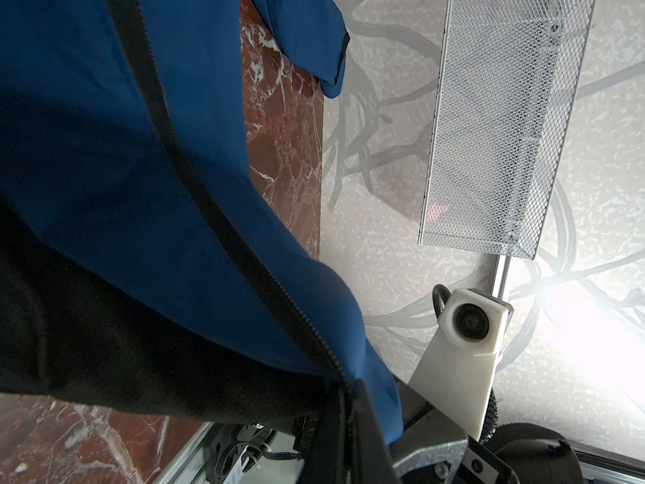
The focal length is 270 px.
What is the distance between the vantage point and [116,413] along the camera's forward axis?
20.4cm

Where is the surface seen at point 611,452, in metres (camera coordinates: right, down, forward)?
(0.616, 0.419, 0.536)

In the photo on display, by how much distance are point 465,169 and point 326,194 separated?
0.29 meters

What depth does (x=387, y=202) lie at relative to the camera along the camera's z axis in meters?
0.58

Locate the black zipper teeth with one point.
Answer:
[223, 217]

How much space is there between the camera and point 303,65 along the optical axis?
369mm

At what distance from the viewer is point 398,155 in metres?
0.55

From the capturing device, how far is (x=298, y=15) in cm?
32.2

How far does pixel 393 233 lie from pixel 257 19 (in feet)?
1.39

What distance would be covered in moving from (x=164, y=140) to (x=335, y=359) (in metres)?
0.15

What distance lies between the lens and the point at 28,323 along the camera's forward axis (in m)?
0.13

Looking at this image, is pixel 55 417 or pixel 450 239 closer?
pixel 55 417

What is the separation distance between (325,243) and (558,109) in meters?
0.48

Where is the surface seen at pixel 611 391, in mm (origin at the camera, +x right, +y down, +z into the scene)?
(589, 283, 511)

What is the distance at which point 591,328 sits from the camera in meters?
0.50

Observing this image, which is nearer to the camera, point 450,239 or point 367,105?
point 450,239

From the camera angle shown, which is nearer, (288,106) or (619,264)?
(288,106)

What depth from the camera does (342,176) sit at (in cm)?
59.6
